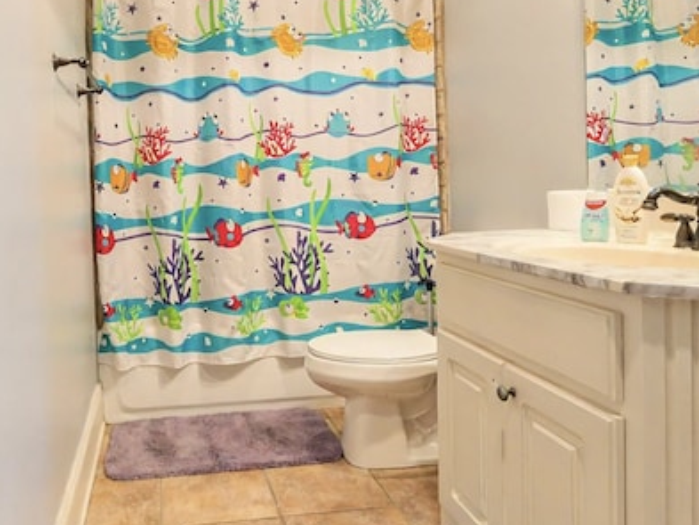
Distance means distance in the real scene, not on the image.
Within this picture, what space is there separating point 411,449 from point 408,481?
18 cm

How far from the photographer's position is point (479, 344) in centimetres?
197

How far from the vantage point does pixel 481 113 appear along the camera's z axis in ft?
10.3

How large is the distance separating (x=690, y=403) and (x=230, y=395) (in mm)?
2493

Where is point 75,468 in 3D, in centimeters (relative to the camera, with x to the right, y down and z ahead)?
(-75, 56, 247)

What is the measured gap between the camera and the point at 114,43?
3.36 m

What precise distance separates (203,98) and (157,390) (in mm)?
1138

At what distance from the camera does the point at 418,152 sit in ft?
11.5

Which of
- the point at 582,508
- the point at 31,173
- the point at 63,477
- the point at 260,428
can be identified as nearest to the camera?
the point at 582,508

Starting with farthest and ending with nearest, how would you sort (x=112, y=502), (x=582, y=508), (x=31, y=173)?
(x=112, y=502) → (x=31, y=173) → (x=582, y=508)

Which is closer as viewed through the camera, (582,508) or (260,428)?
(582,508)

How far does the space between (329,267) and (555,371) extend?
1997 mm

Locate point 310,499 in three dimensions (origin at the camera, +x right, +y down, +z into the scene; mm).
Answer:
(-115, 698, 2667)

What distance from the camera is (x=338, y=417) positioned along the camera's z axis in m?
3.52

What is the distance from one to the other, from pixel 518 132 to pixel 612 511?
1.67 meters

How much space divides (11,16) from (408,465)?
1858 millimetres

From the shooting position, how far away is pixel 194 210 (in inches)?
136

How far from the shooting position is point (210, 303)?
349 cm

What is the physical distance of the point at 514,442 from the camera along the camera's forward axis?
5.78 ft

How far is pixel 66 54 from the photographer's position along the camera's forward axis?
8.73ft

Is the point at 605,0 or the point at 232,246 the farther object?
the point at 232,246

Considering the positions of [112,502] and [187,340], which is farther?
[187,340]

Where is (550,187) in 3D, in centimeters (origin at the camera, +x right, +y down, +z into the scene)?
(60, -22, 267)
